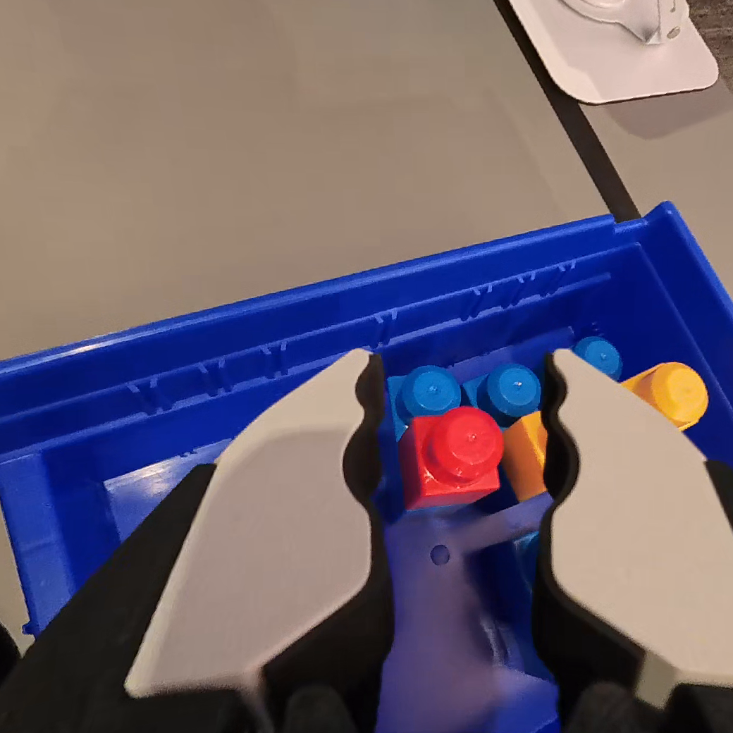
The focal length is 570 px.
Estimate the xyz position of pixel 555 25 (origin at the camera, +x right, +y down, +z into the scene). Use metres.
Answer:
(0.149, -0.263, 0.431)

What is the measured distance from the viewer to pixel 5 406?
203mm

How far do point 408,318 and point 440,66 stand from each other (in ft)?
0.81

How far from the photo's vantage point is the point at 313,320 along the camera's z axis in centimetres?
22.4

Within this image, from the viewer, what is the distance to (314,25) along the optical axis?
0.40 m

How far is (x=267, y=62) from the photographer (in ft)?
1.26

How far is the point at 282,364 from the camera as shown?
0.792ft

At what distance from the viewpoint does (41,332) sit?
30.3 centimetres

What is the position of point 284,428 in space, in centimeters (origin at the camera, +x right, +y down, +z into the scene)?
(-1.4, 1.1, 10.6)

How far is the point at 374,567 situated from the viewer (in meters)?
0.08

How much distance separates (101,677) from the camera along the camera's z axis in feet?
0.22

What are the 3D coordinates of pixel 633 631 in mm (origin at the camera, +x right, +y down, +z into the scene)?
(32, 32, 61)

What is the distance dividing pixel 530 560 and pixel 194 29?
37.0cm

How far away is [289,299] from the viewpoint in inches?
8.23
